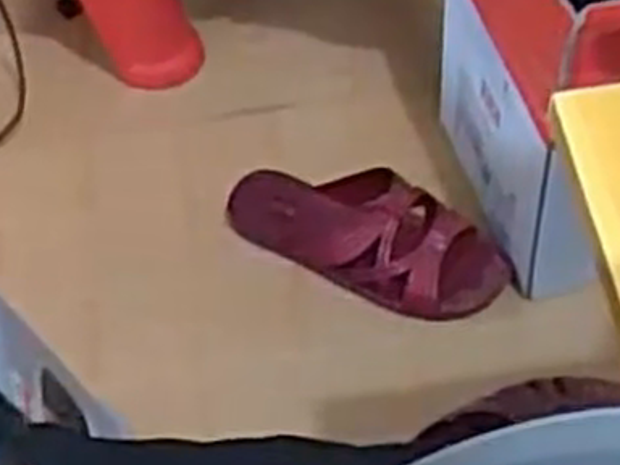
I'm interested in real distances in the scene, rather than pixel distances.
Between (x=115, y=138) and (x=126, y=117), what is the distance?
0.027 metres

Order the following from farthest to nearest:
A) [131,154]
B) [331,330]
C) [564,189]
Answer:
[131,154]
[331,330]
[564,189]

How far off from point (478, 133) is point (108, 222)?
0.314 metres

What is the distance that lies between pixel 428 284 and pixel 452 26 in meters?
0.205

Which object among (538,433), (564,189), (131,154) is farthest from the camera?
(131,154)

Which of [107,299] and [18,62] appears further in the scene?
[18,62]

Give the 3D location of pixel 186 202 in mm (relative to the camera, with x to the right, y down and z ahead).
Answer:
(-105, -25, 1030)

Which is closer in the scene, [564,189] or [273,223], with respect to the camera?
[564,189]

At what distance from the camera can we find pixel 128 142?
108.7cm

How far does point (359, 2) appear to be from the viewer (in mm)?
1242

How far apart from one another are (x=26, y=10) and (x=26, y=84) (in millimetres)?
115

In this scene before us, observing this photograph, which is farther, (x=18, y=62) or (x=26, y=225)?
(x=18, y=62)

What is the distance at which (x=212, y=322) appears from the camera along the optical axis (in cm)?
95.5

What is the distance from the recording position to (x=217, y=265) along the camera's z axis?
0.990 meters

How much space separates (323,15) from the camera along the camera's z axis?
1262mm

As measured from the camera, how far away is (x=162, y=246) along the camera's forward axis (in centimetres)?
99.8

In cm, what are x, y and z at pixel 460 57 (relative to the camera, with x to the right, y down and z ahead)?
(11.8, -13.7, 95.0)

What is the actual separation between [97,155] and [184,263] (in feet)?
0.503

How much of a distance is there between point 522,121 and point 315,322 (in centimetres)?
22.3

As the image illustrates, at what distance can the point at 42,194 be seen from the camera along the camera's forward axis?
1.044 m

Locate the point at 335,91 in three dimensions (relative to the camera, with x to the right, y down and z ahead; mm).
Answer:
(23, -133, 1137)

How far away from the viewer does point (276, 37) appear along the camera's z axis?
1.157m

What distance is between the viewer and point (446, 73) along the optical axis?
3.278 feet
